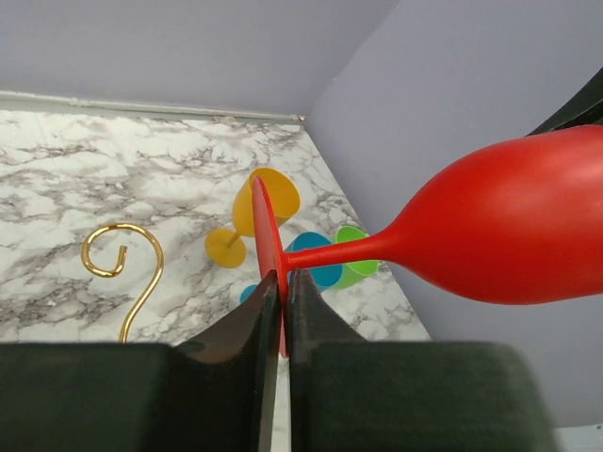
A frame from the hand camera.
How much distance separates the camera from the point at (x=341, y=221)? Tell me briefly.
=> About 847mm.
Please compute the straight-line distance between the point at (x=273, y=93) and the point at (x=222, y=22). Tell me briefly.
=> Roughly 246mm.
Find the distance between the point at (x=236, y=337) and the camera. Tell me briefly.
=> About 80mm from the camera.
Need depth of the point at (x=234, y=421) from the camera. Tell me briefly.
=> 55mm, roughly.
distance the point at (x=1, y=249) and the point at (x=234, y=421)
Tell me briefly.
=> Just about 514mm.
